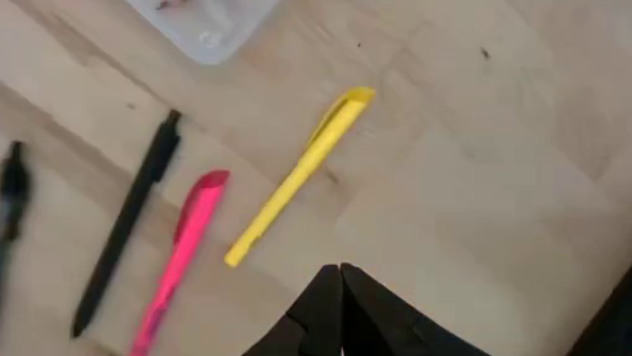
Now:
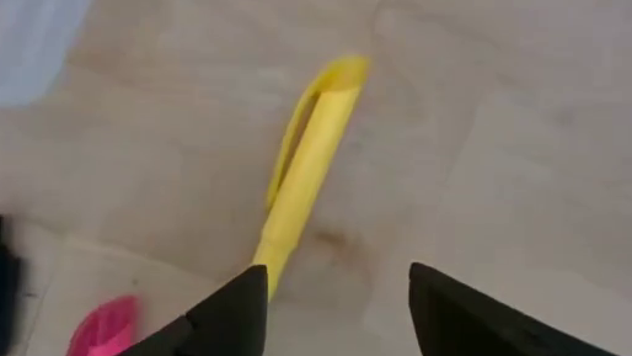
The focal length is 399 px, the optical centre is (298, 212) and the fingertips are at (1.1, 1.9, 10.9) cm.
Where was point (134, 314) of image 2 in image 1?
[226, 180]
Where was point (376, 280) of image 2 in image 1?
[349, 205]
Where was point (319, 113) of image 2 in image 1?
[344, 110]
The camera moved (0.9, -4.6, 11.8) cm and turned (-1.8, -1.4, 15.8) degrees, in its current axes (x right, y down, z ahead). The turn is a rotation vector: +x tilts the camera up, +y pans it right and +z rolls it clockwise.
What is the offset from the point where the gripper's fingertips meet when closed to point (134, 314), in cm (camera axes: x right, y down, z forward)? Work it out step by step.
Match in image 1: (226, 180)
Lens distortion: small
Without the rotation = (226, 180) rotated by (1.8, 1.4, -15.8) degrees = (228, 187)
Parallax in y = 187 − 314 = -127 px
Pixels from centre = 187 − 212 = -25 px
Depth = (focal length × move down − pixels from centre × move ahead) / parallax = (399 × (-4.6) − (-25) × 11.8) / (-127) = (-1835.4 − (-295)) / (-127) = -1540.4 / (-127) = 12.1 cm
Right of the camera = (x − centre x) × depth / focal length = (134 − 298) × 12.1 / 399 = -5.0 cm
Down from the camera = (y − centre y) × depth / focal length = (314 − 212) × 12.1 / 399 = 3.1 cm
Offset = (right, down, depth) − fingertips = (-5.0, 3.1, 12.1) − (1.1, 1.9, 10.9) = (-6.1, 1.2, 1.2) cm
Between the fingers? no
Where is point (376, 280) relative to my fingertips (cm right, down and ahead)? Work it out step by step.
Match in image 1: (349, 205)
Lens distortion: small
Without the rotation = (349, 205) rotated by (1.8, 1.4, -15.8) degrees = (353, 178)
Parallax in y = 178 − 280 = -102 px
Pixels from centre = 178 − 212 = -34 px
Depth = (focal length × move down − pixels from centre × move ahead) / parallax = (399 × (-4.6) − (-34) × 11.8) / (-102) = (-1835.4 − (-401.2)) / (-102) = -1434.2 / (-102) = 14.1 cm
Right of the camera = (x − centre x) × depth / focal length = (376 − 298) × 14.1 / 399 = 2.8 cm
Down from the camera = (y − centre y) × depth / focal length = (280 − 212) × 14.1 / 399 = 2.4 cm
Offset = (right, down, depth) − fingertips = (2.8, 2.4, 14.1) − (1.1, 1.9, 10.9) = (1.7, 0.5, 3.2) cm
Between the fingers? no
